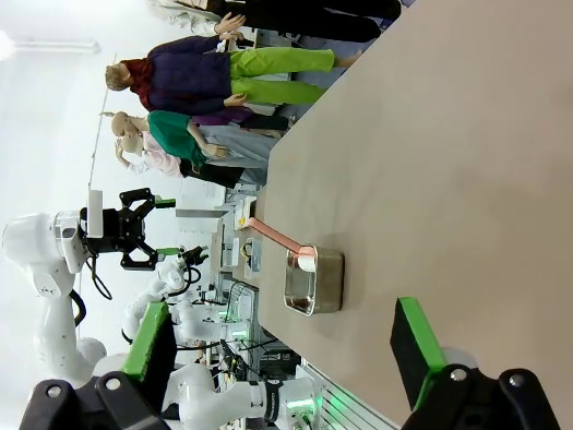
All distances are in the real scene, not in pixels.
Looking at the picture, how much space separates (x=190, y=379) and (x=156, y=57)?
2.192 meters

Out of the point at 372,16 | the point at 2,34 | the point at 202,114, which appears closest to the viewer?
the point at 372,16

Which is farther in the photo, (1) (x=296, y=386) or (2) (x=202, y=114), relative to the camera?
(2) (x=202, y=114)

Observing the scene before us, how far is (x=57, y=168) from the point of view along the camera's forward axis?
3917mm

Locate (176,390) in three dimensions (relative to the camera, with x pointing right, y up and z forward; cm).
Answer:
(-31.0, -49.3, 101.3)

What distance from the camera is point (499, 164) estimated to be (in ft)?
1.162

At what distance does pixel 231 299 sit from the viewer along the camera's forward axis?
9.142ft

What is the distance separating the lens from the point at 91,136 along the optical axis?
403.7cm

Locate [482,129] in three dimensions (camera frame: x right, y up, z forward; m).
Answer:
(0.210, 0.091, 0.381)

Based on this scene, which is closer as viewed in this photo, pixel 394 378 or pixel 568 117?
pixel 568 117

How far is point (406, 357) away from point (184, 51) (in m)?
2.761

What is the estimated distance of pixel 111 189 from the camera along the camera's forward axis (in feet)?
13.450

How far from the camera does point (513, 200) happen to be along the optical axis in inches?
13.10

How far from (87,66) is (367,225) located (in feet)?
14.924

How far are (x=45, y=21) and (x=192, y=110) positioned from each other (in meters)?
2.646

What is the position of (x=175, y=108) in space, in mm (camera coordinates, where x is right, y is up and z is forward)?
(-779, 740, 2629)

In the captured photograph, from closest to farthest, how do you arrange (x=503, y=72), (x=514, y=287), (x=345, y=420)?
1. (x=514, y=287)
2. (x=503, y=72)
3. (x=345, y=420)

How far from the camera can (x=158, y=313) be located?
0.154 m

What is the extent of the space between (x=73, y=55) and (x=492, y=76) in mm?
4847

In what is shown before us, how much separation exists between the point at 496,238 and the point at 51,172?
457.1cm

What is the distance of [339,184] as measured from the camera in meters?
0.745

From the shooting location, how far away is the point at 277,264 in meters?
1.113

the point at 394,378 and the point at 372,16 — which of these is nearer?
the point at 394,378
